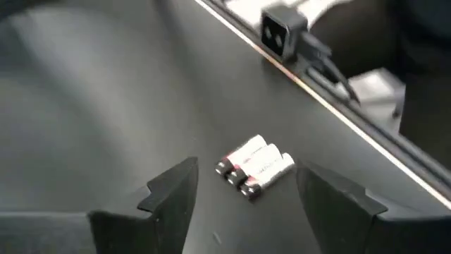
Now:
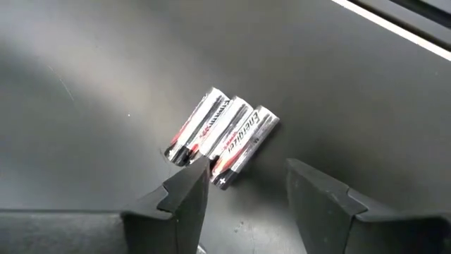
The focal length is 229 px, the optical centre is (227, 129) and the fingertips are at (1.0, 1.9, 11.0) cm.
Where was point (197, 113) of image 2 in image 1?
[244, 146]
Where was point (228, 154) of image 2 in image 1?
[258, 175]
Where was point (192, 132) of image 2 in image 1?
[237, 157]
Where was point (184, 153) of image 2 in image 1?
[229, 167]
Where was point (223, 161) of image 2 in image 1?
[254, 179]
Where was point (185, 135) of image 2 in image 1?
[232, 157]
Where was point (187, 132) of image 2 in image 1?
[233, 155]
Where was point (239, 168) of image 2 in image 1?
[264, 186]
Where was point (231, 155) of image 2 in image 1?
[259, 176]
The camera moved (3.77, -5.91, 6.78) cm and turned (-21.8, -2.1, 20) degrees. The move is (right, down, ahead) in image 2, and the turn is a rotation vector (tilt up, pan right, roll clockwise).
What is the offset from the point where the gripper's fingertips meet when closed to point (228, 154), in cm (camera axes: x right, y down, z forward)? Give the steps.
Match in image 1: (258, 175)
Lens distortion: small
With the camera's turn undone = (258, 175) rotated by (21.8, 2.1, -20) degrees = (265, 73)
Shift in y = 73 − 154 = -81 px
Pixels from centre = 73 − 129 = -56 px
Depth = (focal length × move down − pixels from centre × move ahead) ÷ shift = (229 × (-5.91) − (-56) × 6.78) ÷ (-81) = (-1353.39 − (-379.68)) ÷ (-81) = -973.71 ÷ (-81) = 12.0 cm
Right of the camera = (x − centre x) × depth ÷ focal length = (228 − 227) × 12.0 ÷ 229 = 0.1 cm
Down from the camera = (y − centre y) × depth ÷ focal length = (154 − 129) × 12.0 ÷ 229 = 1.3 cm
Offset = (right, down, depth) − fingertips = (0.1, 1.3, 12.0) − (1.0, 1.9, 11.0) = (-0.9, -0.6, 1.0) cm
Would closing now pinch that exact spot? maybe
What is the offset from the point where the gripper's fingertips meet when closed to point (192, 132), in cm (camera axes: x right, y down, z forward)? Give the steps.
Match in image 1: (237, 157)
Lens distortion: small
With the camera's turn undone = (237, 157) rotated by (21.8, 2.1, -20) degrees = (239, 63)
Shift in y = 63 − 132 = -69 px
Pixels from centre = 63 − 129 = -66 px
Depth = (focal length × move down − pixels from centre × move ahead) ÷ shift = (229 × (-5.91) − (-66) × 6.78) ÷ (-69) = (-1353.39 − (-447.48)) ÷ (-69) = -905.91 ÷ (-69) = 13.1 cm
Right of the camera = (x − centre x) × depth ÷ focal length = (192 − 227) × 13.1 ÷ 229 = -2.0 cm
Down from the camera = (y − centre y) × depth ÷ focal length = (132 − 129) × 13.1 ÷ 229 = 0.2 cm
Offset = (right, down, depth) − fingertips = (-2.0, 0.2, 13.1) − (1.0, 1.9, 11.0) = (-3.0, -1.7, 2.1) cm
Would closing now pinch that exact spot? no
